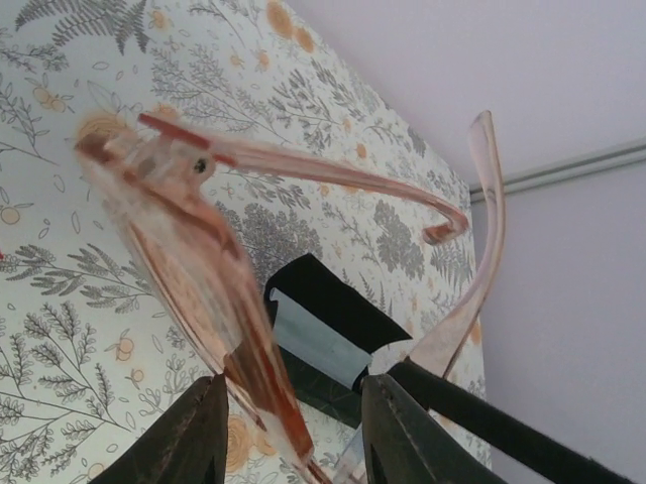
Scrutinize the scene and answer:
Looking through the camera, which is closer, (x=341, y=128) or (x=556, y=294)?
(x=341, y=128)

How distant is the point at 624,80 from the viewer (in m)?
0.581

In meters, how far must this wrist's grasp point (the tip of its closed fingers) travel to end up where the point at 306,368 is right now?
0.252

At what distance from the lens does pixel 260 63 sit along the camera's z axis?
41.7 centimetres

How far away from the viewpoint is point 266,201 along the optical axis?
15.19 inches

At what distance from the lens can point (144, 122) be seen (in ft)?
0.983

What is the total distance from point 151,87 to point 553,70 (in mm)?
494

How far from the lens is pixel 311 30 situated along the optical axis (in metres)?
0.503

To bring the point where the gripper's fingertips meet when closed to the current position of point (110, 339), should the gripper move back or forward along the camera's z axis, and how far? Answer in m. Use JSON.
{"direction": "forward", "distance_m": 0.157}

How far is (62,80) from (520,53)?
0.506 meters

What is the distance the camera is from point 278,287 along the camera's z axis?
0.351 meters

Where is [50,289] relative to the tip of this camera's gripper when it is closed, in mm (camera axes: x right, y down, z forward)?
(-145, -7, 135)

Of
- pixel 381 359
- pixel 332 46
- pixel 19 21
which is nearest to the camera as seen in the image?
pixel 19 21

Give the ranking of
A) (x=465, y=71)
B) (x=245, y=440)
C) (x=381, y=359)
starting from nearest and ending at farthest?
(x=245, y=440)
(x=381, y=359)
(x=465, y=71)

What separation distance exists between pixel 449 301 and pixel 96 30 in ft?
1.812

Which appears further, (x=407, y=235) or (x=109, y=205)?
(x=407, y=235)

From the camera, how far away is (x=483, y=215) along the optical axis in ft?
2.811

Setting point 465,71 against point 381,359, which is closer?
point 381,359

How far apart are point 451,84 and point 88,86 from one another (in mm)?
468

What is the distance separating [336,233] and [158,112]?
219 mm

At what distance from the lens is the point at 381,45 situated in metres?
0.533

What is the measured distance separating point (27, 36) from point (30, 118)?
5.3cm

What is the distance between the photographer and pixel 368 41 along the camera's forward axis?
0.527m

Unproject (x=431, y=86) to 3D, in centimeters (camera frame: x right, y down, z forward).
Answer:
(14.4, -20.9, 59.6)

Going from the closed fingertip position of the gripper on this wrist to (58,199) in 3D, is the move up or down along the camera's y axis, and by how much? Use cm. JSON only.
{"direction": "up", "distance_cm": 5.9}

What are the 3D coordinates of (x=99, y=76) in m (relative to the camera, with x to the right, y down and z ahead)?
(-0.150, -0.111, 0.279)

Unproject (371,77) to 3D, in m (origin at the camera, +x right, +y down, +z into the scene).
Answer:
(0.064, -0.218, 0.584)
